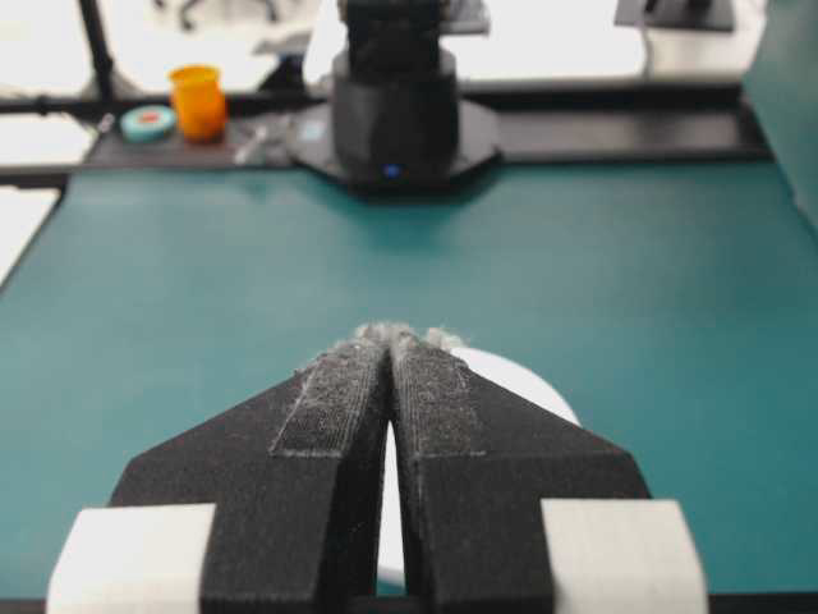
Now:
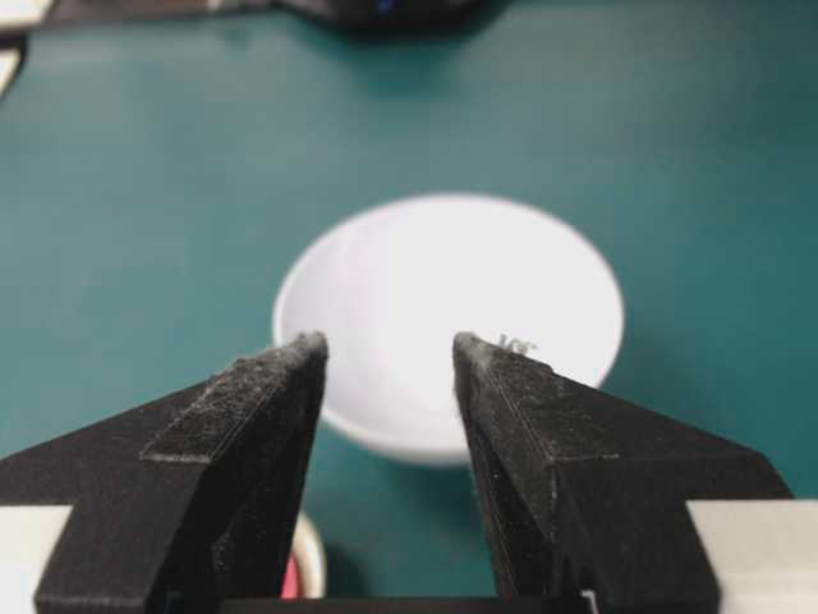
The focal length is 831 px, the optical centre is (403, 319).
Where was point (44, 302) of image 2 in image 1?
[66, 415]
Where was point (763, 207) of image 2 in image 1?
[720, 370]
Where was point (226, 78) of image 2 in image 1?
[246, 225]
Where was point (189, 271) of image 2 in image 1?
[201, 396]
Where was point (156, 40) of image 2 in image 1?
[185, 187]
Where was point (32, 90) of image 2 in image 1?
[70, 224]
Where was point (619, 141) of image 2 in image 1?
[594, 303]
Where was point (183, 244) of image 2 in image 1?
[197, 371]
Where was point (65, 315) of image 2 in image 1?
[85, 428]
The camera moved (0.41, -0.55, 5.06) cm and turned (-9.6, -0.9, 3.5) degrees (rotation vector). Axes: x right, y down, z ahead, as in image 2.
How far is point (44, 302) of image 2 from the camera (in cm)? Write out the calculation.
Same point in image 1: (66, 415)
Lens distortion: small
Without the rotation = (66, 415) rotated by (9.6, 0.9, -3.5) degrees = (86, 295)
Parallax in x = 86 - 44 = 42 px
Pixels from centre = 86 - 403 = -317 px
Depth = (focal length * move right - pixels from centre * move ahead) / parallax = (831 * 0.41 - (-317) * 5.06) / 42 = (340.71 - (-1604.02)) / 42 = 1944.73 / 42 = 46.3 cm
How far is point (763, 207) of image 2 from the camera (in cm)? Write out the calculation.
Same point in image 1: (720, 370)
Lens distortion: small
Without the rotation = (720, 370) rotated by (9.6, 0.9, -3.5) degrees = (735, 210)
Parallax in x = 735 - 763 = -28 px
Pixels from centre = 735 - 403 = 332 px
Depth = (focal length * move right - pixels from centre * move ahead) / parallax = (831 * 0.41 - 332 * 5.06) / (-28) = (340.71 - 1679.92) / (-28) = -1339.21 / (-28) = 47.8 cm
